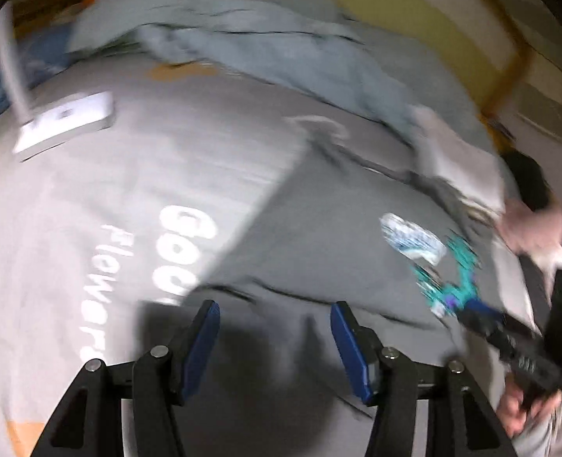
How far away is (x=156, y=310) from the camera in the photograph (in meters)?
0.130

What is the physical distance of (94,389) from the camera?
44 mm

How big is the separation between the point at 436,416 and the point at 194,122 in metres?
0.322

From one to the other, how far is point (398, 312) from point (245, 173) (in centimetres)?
19.8

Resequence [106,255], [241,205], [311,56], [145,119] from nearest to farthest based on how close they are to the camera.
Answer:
[106,255], [241,205], [145,119], [311,56]

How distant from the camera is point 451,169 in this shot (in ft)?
1.132

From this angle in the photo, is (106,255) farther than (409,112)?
No

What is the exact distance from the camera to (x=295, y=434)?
0.110 meters

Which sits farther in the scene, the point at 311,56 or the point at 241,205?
the point at 311,56

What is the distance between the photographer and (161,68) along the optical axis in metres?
0.337

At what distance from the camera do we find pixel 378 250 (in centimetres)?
23.6

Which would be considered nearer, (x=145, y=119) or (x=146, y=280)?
(x=146, y=280)

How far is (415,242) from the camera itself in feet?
0.895

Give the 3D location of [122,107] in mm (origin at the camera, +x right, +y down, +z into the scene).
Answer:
(-201, -160, 231)

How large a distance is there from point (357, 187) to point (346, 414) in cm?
25.0

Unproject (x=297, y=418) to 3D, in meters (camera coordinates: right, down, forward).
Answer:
(0.012, 0.120, 0.117)

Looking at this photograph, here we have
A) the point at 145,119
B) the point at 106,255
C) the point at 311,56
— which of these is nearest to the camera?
the point at 106,255

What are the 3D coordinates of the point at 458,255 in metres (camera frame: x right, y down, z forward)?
(0.280, 0.037, 0.299)

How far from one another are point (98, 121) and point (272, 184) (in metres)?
0.210

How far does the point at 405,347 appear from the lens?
17.3 cm

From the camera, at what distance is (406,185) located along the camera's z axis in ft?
1.176

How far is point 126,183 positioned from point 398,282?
0.898 ft
